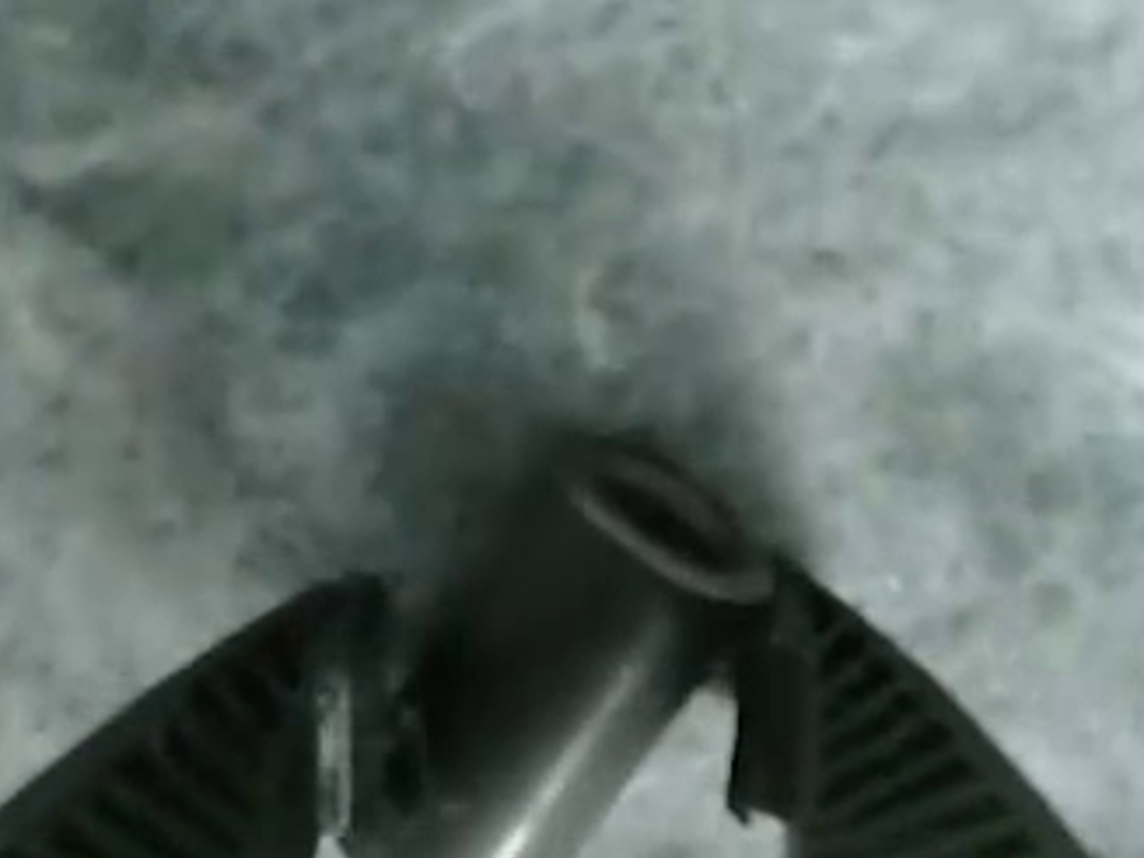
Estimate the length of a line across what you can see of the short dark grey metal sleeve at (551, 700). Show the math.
Physical size ~ 1.8 cm
Edges: (437, 609), (634, 766)
Size in the image = sqrt((634 - 437)**2 + (766 - 609)**2) = 252 px
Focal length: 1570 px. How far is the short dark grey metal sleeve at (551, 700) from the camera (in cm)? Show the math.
Distance = focal length * physical size / size in the image = 1570 * 1.8 / 252 = 11.2 cm
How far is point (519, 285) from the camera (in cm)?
11.1
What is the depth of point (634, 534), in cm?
10.5
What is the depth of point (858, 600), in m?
0.117
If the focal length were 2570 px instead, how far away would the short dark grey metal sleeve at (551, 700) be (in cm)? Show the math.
Distance = focal length * physical size / size in the image = 2570 * 1.8 / 252 = 18.4 cm
